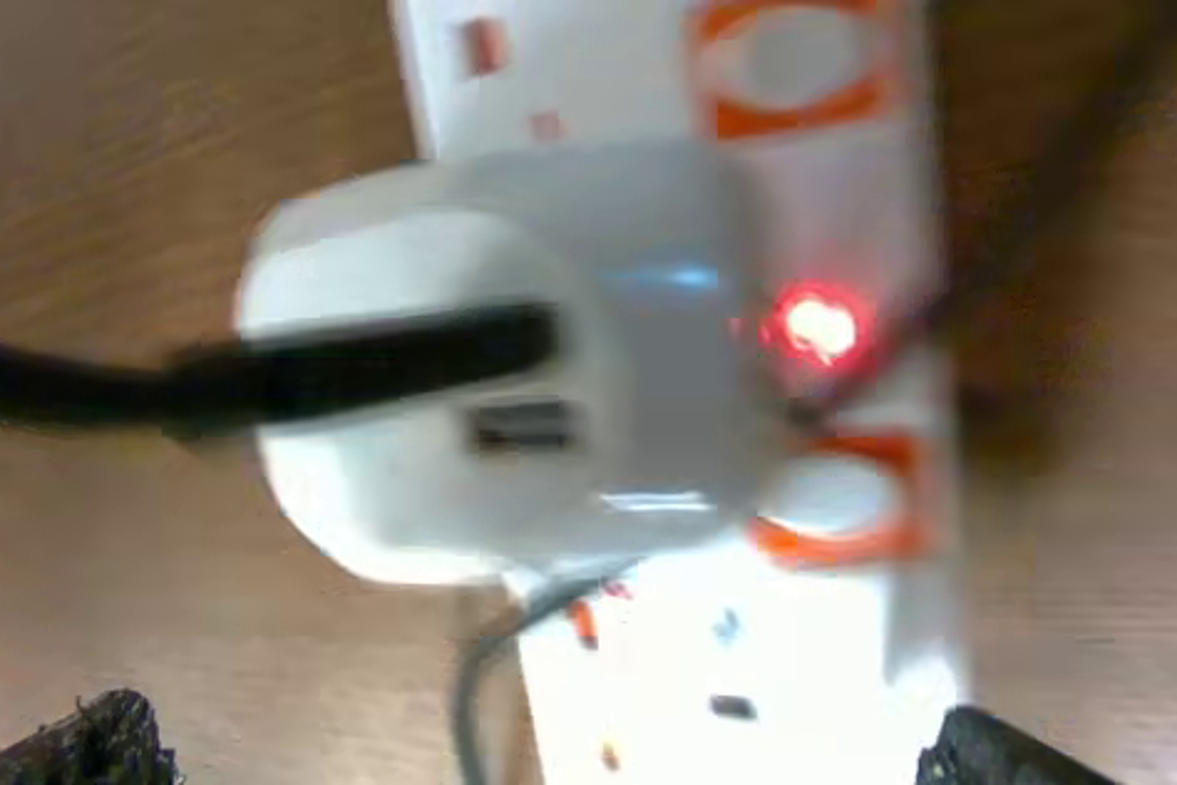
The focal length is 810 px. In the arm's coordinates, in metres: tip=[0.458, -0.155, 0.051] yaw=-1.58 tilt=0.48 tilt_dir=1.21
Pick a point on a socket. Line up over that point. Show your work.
Socket: at (736, 709)
Going straight down, the gripper lands at: (641, 629)
Gap right in the picture ≈ 0.015 m
Gap up in the picture ≈ -0.009 m
Picture right, in the arm's axes = (cos(yaw), sin(yaw)) = (cos(-1.58), sin(-1.58)) = (-0.009, -1.000)
Picture up, in the arm's axes = (-sin(yaw), cos(yaw)) = (1.000, -0.009)
Move = gap right × picture right + gap up × picture up = 0.015 × (-0.009, -1.000) + (-0.009) × (1.000, -0.009) = (-0.009, -0.015) m
New position = tip + move = (0.458, -0.155) + (-0.009, -0.015) = (0.449, -0.170) m
Length of the move = √((-0.009)² + (-0.015)²) = 0.017 m
Lined up before the move (within 0.02 m)? 0.017 < 0.02, so yes
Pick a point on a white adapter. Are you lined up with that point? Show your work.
White adapter: at (470, 493)
Going straight down, the gripper lands at: (641, 629)
Gap right in the picture ≈ -0.007 m
Gap up in the picture ≈ 0.030 m
Picture right, in the arm's axes = (cos(yaw), sin(yaw)) = (cos(-1.58), sin(-1.58)) = (-0.009, -1.000)
Picture up, in the arm's axes = (-sin(yaw), cos(yaw)) = (1.000, -0.009)
Move = gap right × picture right + gap up × picture up = -0.007 × (-0.009, -1.000) + 0.030 × (1.000, -0.009) = (0.030, 0.007) m
New position = tip + move = (0.458, -0.155) + (0.030, 0.007) = (0.488, -0.148) m
Length of the move = √(0.030² + 0.007²) = 0.031 m
Lined up (within 0.02 m)? 0.031 ≥ 0.02, so no
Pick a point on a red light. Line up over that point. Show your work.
Red light: at (820, 324)
Going straight down, the gripper lands at: (641, 629)
Gap right in the picture ≈ 0.023 m
Gap up in the picture ≈ 0.047 m
Picture right, in the arm's axes = (cos(yaw), sin(yaw)) = (cos(-1.58), sin(-1.58)) = (-0.009, -1.000)
Picture up, in the arm's axes = (-sin(yaw), cos(yaw)) = (1.000, -0.009)
Move = gap right × picture right + gap up × picture up = 0.023 × (-0.009, -1.000) + 0.047 × (1.000, -0.009) = (0.047, -0.023) m
New position = tip + move = (0.458, -0.155) + (0.047, -0.023) = (0.505, -0.178) m
Length of the move = √(0.047² + (-0.023)²) = 0.052 m
Lined up before the move (within 0.02 m)? 0.052 ≥ 0.02, so no
